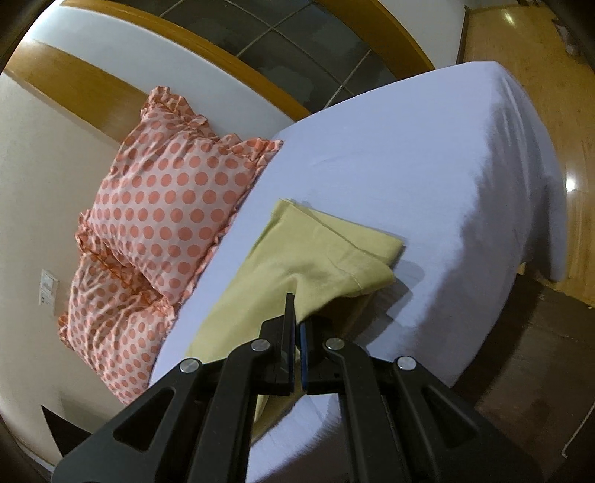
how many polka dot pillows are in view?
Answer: There are two polka dot pillows.
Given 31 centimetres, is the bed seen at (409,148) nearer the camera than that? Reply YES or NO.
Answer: YES
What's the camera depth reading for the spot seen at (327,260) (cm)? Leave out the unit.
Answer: 15.2
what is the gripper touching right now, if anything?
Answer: The gripper's tips are at the yellow-green cloth and look to be pinching it.
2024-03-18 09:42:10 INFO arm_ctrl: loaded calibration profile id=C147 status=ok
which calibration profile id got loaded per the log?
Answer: C147
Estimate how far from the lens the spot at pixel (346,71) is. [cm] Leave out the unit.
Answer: 105.8
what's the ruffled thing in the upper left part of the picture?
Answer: It's a pillow with a pink and orange polka dot cover.
